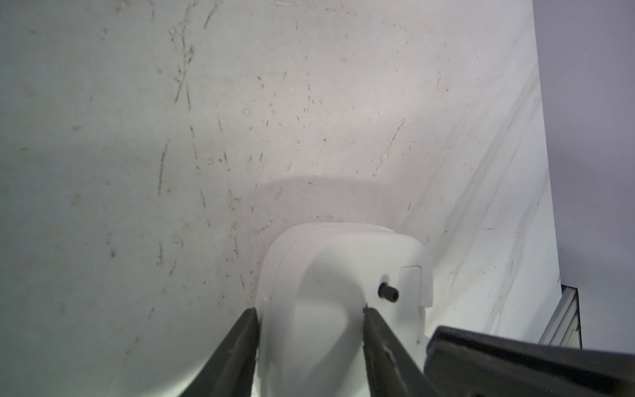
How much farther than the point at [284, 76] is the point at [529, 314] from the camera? 18.0 centimetres
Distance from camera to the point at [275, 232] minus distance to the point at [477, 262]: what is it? -11.1 centimetres
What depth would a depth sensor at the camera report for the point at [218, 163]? 10.4 centimetres
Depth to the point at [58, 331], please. 7.8 centimetres
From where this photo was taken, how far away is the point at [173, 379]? 9.5 centimetres
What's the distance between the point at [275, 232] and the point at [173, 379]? 7.2 centimetres
